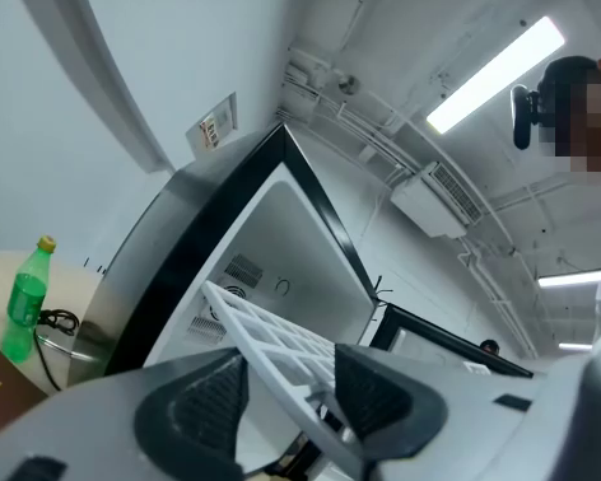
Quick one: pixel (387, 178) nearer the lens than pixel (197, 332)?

nope

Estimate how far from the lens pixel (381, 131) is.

~1.95 metres

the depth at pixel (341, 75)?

~1.36 metres

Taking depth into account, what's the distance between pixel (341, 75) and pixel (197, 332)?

~1.98 metres

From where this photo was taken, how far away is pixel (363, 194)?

~2.40 metres

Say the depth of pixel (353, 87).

~1.41 metres

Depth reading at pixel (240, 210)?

~0.13 metres

